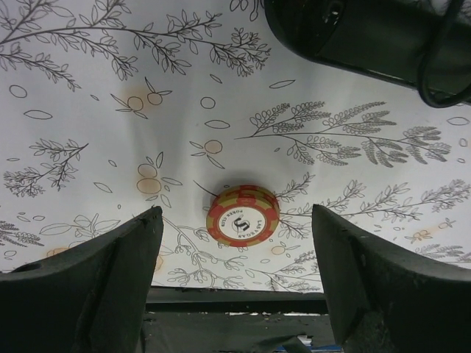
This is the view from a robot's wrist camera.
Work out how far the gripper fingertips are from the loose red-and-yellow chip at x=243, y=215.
0.009 meters
